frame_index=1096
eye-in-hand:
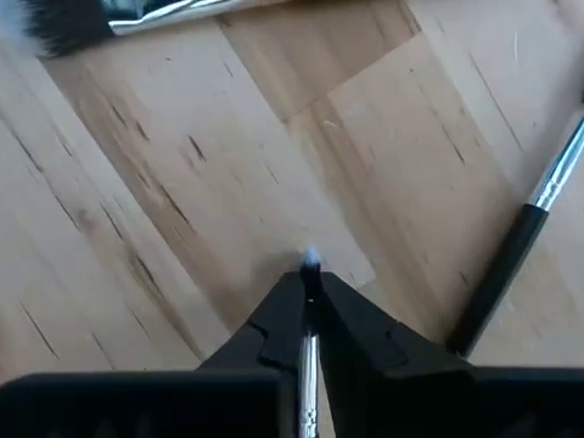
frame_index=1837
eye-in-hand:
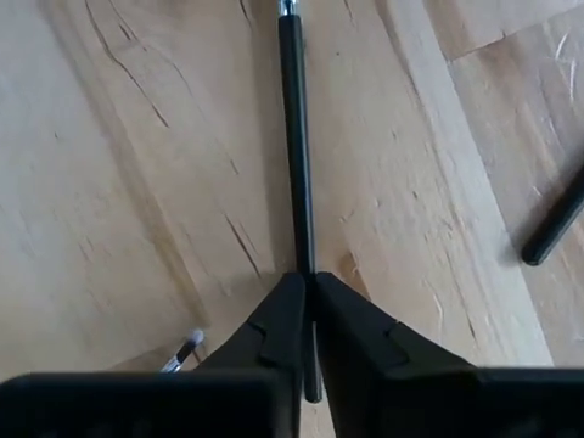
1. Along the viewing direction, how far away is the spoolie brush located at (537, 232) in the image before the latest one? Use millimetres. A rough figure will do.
About 97 mm.
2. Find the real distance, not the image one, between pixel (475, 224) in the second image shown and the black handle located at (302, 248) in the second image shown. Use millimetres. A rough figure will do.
47 mm
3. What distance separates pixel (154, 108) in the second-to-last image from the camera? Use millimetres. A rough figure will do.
It's about 92 mm away.
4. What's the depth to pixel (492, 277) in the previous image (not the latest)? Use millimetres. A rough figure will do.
That's 99 mm.
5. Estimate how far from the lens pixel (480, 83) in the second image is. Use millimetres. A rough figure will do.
That's 102 mm.
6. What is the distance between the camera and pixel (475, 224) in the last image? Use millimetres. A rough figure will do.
106 mm, roughly.
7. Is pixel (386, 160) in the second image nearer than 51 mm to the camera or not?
No
